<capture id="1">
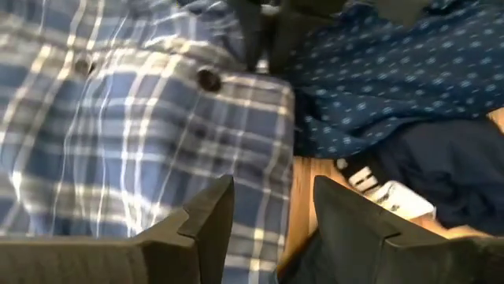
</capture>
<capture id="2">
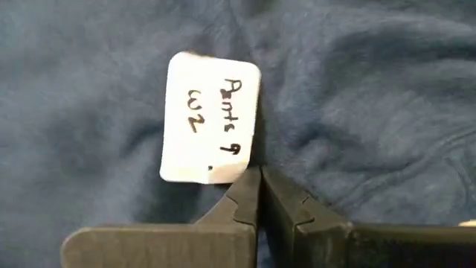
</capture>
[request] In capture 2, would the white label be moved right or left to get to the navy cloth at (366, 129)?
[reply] right
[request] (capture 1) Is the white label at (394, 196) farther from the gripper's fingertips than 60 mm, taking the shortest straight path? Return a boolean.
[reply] true
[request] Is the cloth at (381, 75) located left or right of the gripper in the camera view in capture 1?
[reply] right
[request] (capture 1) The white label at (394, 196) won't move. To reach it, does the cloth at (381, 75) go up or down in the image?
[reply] down
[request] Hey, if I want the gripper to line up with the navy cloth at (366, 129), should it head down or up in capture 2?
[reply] up
